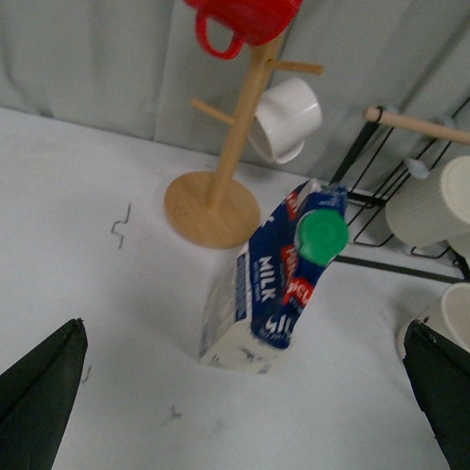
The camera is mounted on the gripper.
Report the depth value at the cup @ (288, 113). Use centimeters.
40.1 cm
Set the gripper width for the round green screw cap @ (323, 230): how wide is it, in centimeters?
3.1 cm
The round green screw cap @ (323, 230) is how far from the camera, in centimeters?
24.2 cm
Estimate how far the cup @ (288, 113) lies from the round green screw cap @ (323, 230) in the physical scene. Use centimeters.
20.2 cm
